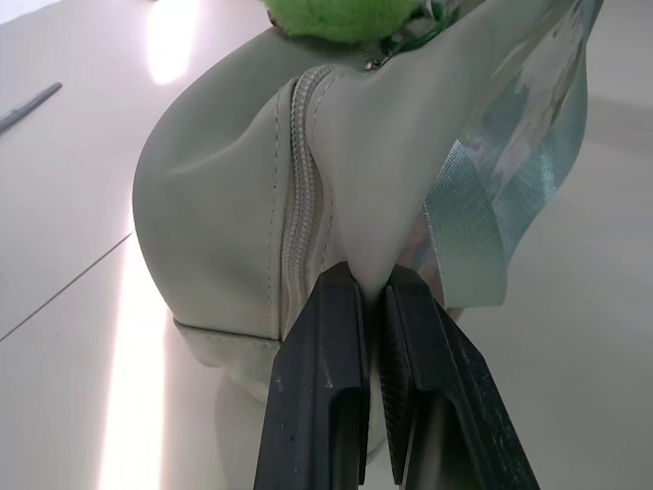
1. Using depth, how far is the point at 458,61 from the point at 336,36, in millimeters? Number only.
61
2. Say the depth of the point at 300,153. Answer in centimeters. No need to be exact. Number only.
10
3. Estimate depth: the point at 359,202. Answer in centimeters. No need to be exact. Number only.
8
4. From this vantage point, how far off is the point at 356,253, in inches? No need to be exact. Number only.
3
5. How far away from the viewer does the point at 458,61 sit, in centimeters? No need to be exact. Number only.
9
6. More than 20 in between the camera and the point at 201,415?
No.
